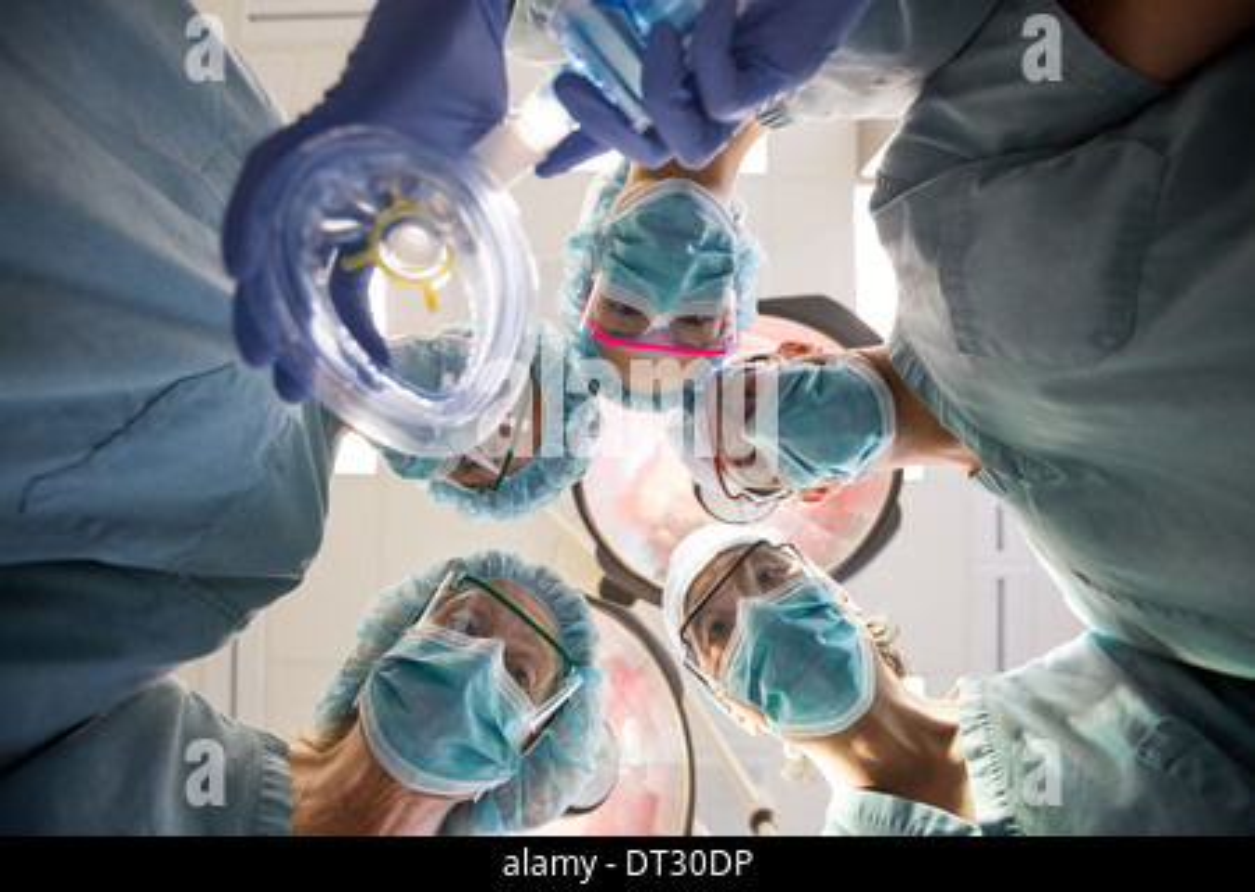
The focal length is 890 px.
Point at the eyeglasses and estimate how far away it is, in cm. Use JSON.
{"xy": [514, 636], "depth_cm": 70.2}
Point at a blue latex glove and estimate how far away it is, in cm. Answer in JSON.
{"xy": [659, 104], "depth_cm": 44.4}
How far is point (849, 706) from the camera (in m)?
0.708
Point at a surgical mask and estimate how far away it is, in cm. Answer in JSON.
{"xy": [665, 274], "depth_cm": 72.8}
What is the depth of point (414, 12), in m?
0.433
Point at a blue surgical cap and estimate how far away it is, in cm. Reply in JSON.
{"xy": [556, 742], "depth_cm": 69.8}
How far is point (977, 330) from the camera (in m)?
0.525
